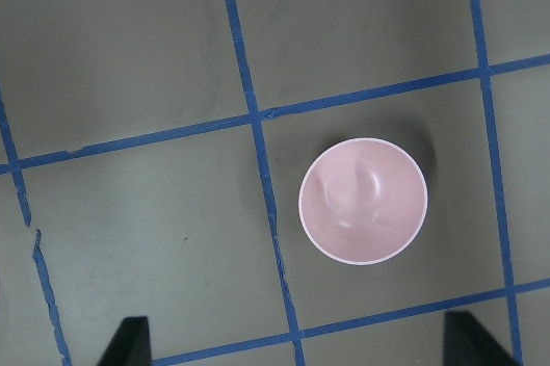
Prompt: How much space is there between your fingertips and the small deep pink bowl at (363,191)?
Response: ~0.344 m.

